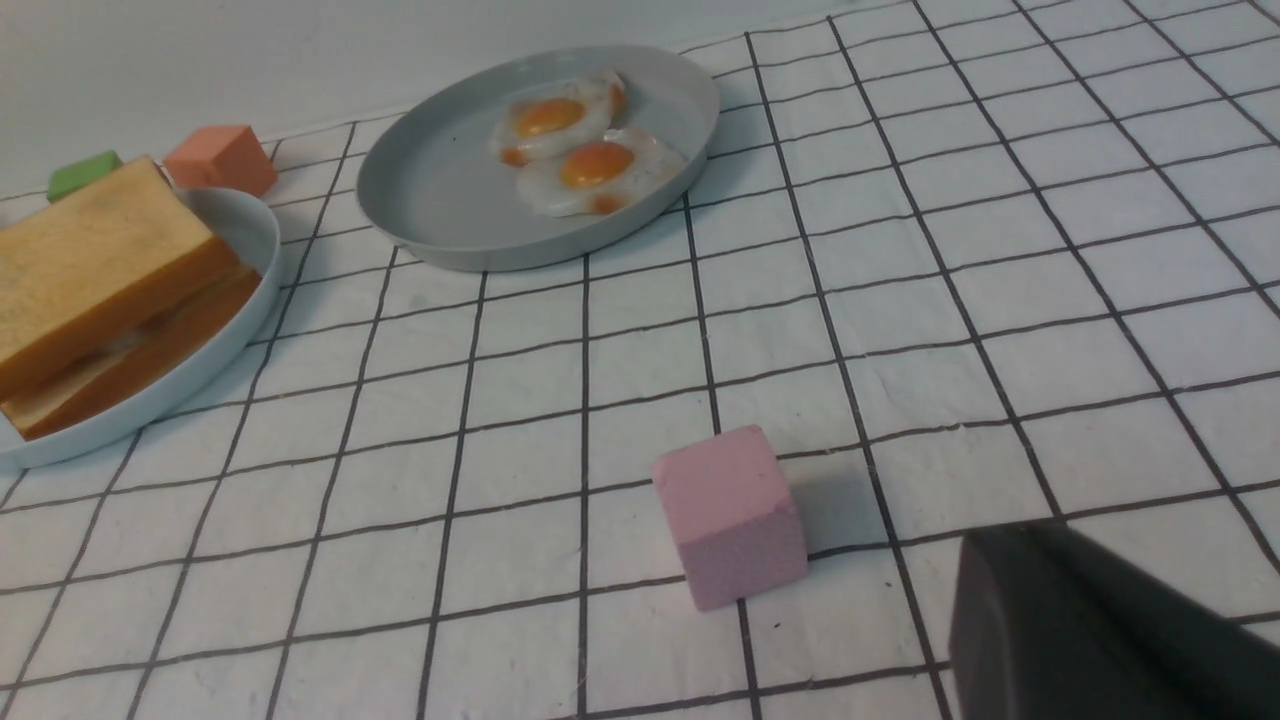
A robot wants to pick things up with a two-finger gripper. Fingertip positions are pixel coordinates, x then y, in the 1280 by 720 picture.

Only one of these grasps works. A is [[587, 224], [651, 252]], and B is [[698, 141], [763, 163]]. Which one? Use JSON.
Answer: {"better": "A", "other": "off_balance"}

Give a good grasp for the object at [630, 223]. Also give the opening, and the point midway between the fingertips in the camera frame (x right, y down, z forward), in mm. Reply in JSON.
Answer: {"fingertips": [[618, 200], [651, 265]], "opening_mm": 56, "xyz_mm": [-12, -65, 405]}

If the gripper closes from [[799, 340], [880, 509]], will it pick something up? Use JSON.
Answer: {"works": false, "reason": "misses"}

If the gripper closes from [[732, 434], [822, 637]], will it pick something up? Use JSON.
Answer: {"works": true}

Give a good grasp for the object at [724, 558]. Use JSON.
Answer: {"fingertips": [[643, 569], [823, 506]]}

